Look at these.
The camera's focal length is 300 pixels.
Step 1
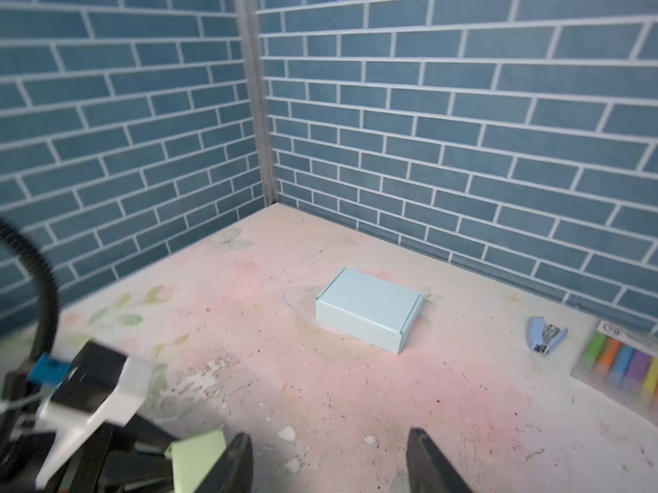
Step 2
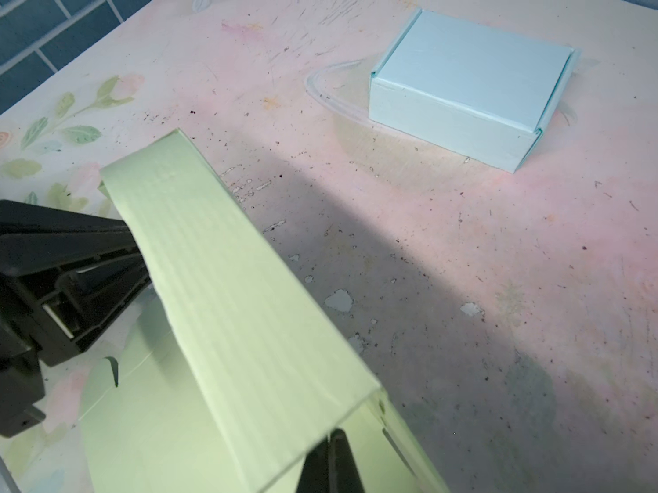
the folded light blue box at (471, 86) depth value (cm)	25.7
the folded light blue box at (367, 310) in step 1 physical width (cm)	10.4
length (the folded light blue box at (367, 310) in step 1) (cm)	15.1
